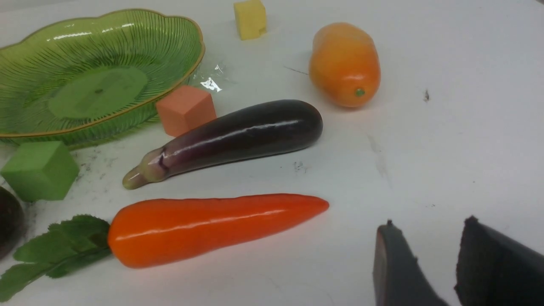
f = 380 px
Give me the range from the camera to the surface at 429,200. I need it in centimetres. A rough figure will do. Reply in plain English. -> From where the picture was taken, the surface at 429,200 is about 29 centimetres away.
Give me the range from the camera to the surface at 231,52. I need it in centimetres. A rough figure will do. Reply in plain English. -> From where the picture was taken, the surface at 231,52 is about 48 centimetres away.
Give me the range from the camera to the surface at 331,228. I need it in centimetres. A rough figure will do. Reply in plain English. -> From where the picture was taken, the surface at 331,228 is about 27 centimetres away.
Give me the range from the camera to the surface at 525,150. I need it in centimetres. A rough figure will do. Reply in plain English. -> From where the picture was taken, the surface at 525,150 is about 32 centimetres away.
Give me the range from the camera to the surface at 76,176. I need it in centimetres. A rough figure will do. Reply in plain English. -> From where the picture was taken, the surface at 76,176 is about 33 centimetres away.
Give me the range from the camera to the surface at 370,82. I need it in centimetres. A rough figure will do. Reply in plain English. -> From where the picture was taken, the surface at 370,82 is about 33 centimetres away.
